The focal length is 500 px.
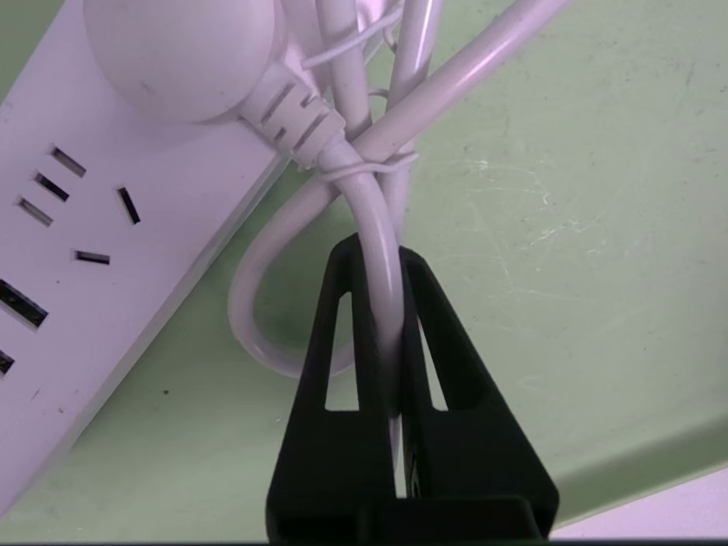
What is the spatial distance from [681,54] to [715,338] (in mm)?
87

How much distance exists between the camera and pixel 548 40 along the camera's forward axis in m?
0.131

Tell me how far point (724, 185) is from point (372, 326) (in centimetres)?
11.9

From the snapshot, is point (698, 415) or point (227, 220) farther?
point (698, 415)

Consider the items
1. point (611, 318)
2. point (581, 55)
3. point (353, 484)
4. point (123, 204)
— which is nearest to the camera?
point (353, 484)

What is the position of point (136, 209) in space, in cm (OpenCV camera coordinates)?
(-4.2, -1.2, 9.0)

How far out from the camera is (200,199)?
3.56 inches

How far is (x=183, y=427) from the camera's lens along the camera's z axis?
5.73 inches

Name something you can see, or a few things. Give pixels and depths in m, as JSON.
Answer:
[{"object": "power strip", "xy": [32, 287], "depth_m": 0.097}]

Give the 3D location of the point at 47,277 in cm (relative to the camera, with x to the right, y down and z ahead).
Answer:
(-6.3, 0.1, 9.6)

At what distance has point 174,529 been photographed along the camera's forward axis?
0.155 m

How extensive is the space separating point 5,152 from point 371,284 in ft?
0.232

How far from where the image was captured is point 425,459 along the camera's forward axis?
7.1 cm

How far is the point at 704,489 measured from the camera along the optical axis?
0.594 feet

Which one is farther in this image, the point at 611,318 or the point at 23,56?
the point at 611,318

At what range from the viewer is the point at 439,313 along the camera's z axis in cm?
9.9

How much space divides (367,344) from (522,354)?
0.079 metres

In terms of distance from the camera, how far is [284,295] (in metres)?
0.139
